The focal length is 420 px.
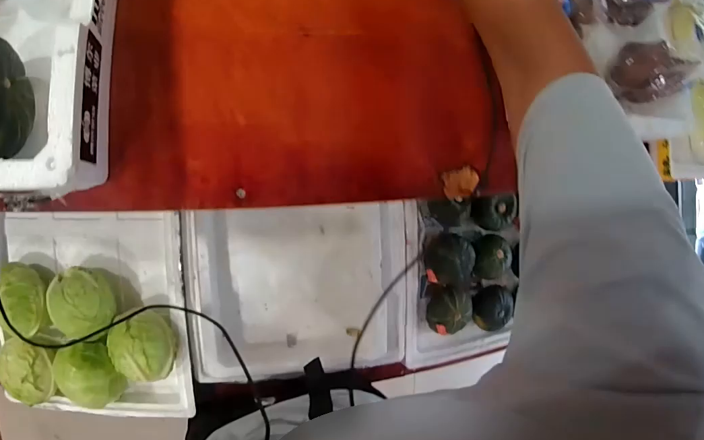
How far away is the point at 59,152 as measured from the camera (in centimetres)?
23.9

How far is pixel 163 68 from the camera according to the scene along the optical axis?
0.357m

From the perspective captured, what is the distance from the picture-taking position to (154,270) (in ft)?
2.472

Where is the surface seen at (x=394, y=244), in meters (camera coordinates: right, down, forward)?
(0.089, 0.053, 0.866)

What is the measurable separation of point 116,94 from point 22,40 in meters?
0.123

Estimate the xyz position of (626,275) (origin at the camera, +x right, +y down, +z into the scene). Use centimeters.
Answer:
(14.0, 3.3, 17.6)

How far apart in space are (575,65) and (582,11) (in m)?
0.195

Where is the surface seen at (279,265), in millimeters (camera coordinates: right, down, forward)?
(-141, 91, 808)

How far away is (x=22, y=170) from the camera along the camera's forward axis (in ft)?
0.749

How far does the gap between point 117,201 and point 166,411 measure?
21.76 inches

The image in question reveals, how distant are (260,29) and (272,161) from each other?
5.46 inches

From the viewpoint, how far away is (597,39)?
51.2cm

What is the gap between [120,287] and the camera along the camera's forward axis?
0.733m

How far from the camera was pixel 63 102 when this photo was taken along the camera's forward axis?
0.774ft

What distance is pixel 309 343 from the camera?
0.827m

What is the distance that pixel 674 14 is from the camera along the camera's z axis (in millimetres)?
572
